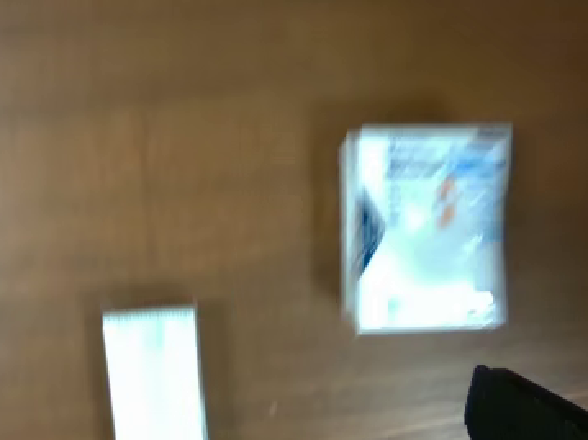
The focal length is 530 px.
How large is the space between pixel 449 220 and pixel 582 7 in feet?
0.560

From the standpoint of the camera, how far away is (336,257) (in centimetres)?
33.4

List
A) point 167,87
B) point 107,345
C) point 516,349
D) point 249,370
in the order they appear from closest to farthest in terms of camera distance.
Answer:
point 107,345, point 167,87, point 249,370, point 516,349

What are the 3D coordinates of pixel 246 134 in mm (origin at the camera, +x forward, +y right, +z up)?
(318, -29, 52)

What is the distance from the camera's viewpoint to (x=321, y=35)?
1.059 feet

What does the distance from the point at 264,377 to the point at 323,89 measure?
0.180 meters

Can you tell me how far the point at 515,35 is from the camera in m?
0.346

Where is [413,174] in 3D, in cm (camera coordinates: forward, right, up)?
(30.4, 6.5, 2.6)

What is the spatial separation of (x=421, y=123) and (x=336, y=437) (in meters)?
0.202

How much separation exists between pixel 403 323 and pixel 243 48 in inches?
7.33

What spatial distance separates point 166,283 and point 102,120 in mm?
105

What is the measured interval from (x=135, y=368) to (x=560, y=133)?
0.978 feet

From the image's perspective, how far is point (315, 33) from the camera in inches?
12.67

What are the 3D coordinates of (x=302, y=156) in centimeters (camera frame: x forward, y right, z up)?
(32.5, 0.4, 3.9)

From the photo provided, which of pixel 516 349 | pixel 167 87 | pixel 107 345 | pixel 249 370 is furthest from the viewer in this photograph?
pixel 516 349

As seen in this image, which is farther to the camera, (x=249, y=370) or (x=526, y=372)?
(x=526, y=372)

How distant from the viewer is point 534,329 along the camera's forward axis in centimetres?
36.2

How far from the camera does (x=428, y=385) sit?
35.1 cm

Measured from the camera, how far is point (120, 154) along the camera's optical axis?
30.5 cm

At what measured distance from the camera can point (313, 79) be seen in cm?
32.4

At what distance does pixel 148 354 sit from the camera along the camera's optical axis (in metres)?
0.289

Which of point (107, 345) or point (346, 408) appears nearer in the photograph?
point (107, 345)

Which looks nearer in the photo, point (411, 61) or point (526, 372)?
point (411, 61)
